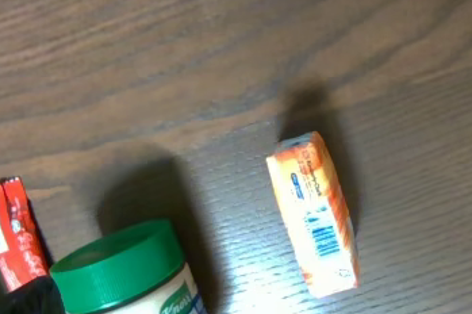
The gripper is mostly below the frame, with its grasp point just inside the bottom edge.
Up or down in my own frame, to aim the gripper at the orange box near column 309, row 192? down
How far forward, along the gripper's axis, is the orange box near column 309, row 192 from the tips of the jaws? 0.107 m
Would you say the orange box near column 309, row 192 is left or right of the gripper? right
